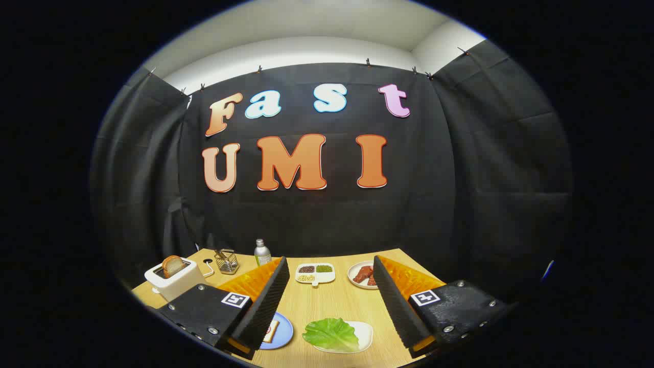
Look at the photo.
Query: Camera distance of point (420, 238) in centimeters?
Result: 83.0
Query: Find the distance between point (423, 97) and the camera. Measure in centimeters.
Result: 77.6
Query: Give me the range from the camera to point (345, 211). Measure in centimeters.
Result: 82.8
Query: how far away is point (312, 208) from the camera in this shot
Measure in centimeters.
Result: 82.3
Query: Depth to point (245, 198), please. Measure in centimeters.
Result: 81.6
